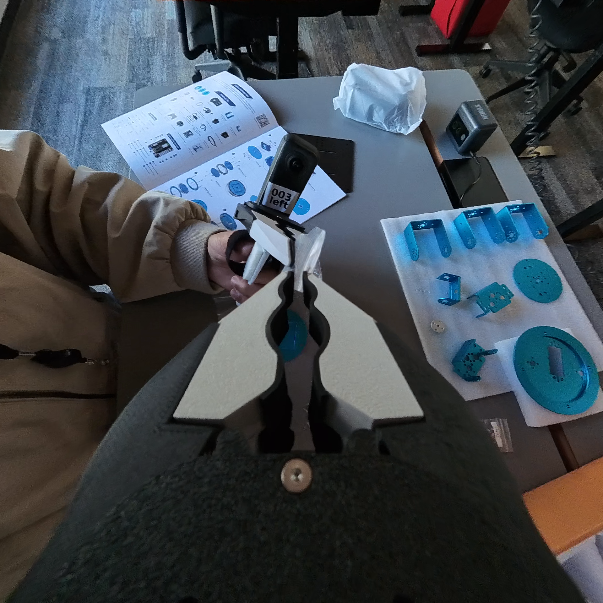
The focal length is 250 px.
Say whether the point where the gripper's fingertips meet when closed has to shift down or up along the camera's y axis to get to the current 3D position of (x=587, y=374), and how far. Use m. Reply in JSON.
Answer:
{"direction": "down", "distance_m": 0.119}

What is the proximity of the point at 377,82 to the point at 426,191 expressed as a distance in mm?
230

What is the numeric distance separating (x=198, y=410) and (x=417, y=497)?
5.3 cm

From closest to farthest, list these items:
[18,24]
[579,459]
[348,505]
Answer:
1. [348,505]
2. [579,459]
3. [18,24]

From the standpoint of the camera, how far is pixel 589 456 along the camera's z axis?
34.5cm

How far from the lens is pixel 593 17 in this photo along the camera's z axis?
1.269 metres

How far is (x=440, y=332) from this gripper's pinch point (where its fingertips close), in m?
0.321

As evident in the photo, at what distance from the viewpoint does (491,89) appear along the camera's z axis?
1.766 meters

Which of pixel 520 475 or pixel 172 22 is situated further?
pixel 172 22

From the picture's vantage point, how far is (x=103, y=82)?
1.586 m

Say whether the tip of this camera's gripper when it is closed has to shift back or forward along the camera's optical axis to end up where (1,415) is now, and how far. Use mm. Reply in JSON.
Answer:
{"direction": "forward", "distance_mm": 86}

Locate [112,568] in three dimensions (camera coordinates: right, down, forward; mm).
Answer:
(-29, 41, 39)

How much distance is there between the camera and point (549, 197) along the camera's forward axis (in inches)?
58.41

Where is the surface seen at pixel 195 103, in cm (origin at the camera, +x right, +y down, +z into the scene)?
(-20.9, -39.0, 49.8)

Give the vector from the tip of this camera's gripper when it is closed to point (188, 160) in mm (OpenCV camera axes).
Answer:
(-207, -242, 311)

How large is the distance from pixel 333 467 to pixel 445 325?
40.1cm

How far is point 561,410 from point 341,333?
1.441 feet

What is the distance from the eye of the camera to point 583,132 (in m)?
1.685

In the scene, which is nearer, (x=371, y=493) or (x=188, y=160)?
(x=371, y=493)

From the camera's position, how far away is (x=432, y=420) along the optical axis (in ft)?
0.207

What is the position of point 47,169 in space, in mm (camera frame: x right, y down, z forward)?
(-330, -171, 329)

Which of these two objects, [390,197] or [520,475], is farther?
[390,197]

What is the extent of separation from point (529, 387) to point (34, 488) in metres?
0.585

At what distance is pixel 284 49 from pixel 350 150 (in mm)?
704

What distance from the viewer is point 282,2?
0.741 metres

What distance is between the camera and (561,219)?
4.704 feet

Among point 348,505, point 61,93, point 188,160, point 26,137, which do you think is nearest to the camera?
point 348,505
